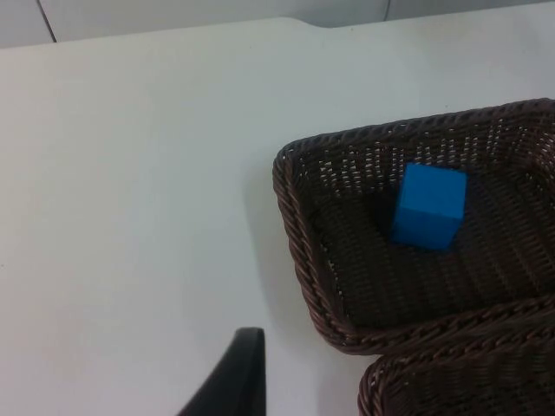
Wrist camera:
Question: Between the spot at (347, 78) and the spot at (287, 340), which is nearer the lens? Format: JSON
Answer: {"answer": "spot at (287, 340)"}

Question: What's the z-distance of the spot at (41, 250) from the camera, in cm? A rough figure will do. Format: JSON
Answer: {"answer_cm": 47}

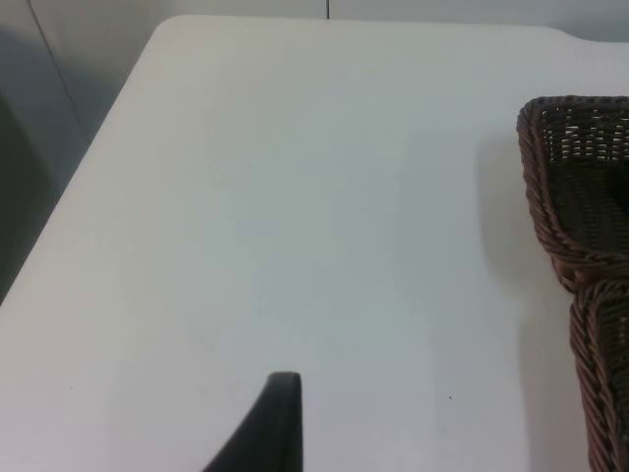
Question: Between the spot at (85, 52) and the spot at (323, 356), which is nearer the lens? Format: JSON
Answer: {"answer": "spot at (323, 356)"}

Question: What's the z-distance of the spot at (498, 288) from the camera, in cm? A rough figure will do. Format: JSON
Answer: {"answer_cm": 48}

